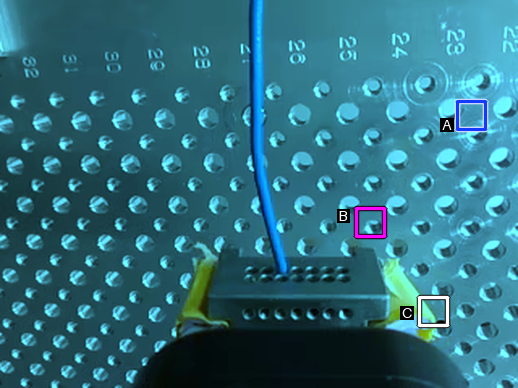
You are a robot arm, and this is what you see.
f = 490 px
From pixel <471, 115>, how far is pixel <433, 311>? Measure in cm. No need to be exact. The vector from pixel <471, 115> to pixel <433, 311> has a length of 9cm.
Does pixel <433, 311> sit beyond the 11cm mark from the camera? Yes
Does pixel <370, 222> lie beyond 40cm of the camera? No
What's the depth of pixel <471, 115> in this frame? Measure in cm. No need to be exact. From the lens, pixel <471, 115> is about 19cm away.
